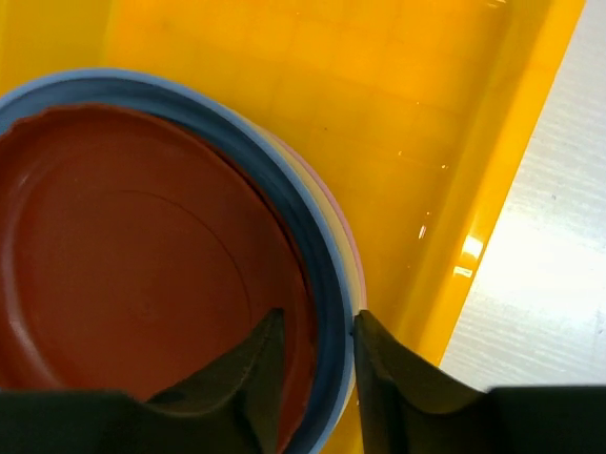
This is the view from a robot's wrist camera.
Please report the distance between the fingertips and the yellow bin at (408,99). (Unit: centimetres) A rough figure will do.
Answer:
14
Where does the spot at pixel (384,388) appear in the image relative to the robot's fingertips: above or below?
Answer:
below
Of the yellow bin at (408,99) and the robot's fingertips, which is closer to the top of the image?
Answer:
the yellow bin at (408,99)
